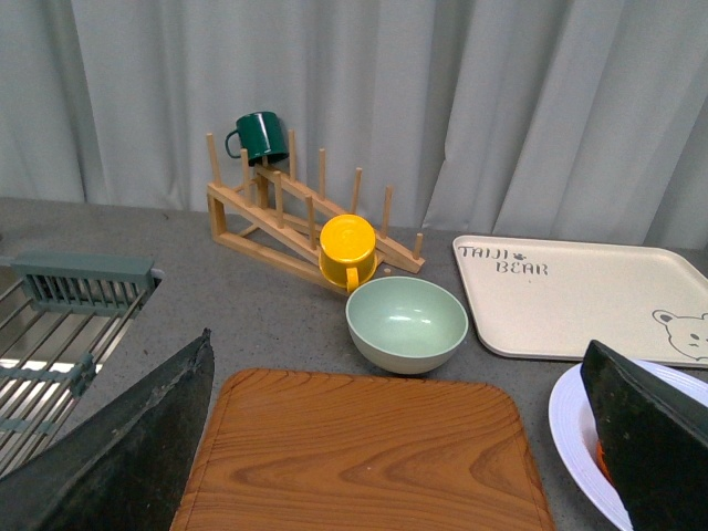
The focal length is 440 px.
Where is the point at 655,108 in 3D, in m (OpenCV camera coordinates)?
(0.450, -0.243, 0.651)

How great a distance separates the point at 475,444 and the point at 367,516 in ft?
0.406

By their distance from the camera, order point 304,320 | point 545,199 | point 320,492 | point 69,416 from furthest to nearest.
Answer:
point 545,199
point 304,320
point 69,416
point 320,492

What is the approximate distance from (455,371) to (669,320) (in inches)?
13.49

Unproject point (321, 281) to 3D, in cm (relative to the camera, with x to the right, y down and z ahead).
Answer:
(-4.4, 1.3, 61.8)

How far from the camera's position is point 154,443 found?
0.074m

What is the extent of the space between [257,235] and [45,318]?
12.92 inches

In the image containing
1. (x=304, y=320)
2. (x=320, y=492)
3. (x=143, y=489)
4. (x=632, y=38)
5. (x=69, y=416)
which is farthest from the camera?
(x=632, y=38)

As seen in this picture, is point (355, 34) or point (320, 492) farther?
point (355, 34)

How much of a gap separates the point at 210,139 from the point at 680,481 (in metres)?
0.626

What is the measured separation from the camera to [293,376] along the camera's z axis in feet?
1.520

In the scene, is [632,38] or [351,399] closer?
[351,399]

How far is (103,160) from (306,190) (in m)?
0.352

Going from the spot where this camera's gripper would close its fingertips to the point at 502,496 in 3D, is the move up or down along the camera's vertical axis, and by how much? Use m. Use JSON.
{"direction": "down", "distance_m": 0.171}

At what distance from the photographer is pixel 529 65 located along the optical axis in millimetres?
641

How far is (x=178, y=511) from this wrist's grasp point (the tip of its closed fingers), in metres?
0.327

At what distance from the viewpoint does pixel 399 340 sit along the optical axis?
1.729 feet

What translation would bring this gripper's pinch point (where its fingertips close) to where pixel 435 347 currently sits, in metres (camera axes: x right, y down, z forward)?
(0.085, 0.069, 0.410)

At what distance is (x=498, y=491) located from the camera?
14.70 inches

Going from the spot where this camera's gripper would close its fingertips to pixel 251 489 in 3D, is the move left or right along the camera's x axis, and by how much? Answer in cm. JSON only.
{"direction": "left", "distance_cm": 9.3}

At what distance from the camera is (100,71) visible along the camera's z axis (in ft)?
2.125

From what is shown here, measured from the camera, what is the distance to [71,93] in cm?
69.9

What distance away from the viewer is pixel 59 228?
28.08 inches

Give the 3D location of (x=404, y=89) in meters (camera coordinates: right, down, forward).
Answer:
(0.075, -0.268, 0.645)

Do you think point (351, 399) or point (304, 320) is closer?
point (351, 399)

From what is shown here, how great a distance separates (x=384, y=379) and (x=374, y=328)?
0.078m

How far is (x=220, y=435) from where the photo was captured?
399 mm
